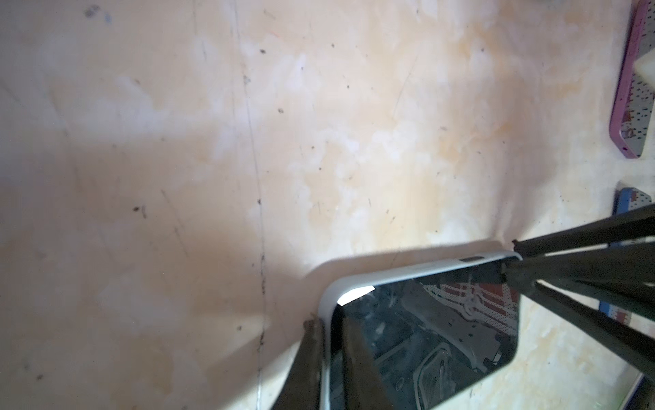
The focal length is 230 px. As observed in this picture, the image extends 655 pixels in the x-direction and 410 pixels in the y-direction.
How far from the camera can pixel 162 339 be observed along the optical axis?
0.079 m

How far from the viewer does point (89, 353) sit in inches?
2.79

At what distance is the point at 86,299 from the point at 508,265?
20.1 cm

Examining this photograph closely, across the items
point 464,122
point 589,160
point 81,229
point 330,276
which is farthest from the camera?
point 589,160

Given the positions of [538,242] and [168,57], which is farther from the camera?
[538,242]

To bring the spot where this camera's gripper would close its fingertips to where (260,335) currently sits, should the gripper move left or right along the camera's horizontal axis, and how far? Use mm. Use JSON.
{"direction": "left", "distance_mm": 28}

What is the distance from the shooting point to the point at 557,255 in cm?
12.5

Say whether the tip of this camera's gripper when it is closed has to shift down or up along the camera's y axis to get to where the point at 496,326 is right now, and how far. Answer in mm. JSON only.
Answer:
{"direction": "down", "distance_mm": 24}

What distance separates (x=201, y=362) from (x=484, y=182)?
0.565 ft

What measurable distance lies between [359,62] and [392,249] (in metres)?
0.086

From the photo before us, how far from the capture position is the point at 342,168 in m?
0.105

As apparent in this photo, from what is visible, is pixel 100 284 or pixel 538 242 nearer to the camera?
pixel 100 284

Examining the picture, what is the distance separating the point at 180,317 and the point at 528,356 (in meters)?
0.250

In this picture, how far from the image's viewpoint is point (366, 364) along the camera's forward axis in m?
0.070

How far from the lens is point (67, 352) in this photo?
2.71 inches

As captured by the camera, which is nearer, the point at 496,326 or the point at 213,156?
the point at 213,156

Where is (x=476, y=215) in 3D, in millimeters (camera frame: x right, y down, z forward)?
(92, 7, 147)

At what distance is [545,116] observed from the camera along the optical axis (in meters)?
0.177

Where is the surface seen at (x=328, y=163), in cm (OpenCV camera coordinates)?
(-0.2, -1.6, 10.1)

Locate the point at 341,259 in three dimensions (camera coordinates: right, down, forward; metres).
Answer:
(0.004, 0.025, 0.107)

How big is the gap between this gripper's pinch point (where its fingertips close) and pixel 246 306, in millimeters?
36

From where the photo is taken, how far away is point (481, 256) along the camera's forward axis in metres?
0.144

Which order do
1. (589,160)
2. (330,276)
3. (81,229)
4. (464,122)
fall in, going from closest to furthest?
(81,229) → (330,276) → (464,122) → (589,160)

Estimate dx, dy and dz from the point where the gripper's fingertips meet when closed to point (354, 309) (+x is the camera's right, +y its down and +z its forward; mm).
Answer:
(10, -9, 3)

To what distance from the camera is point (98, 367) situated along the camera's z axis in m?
0.072
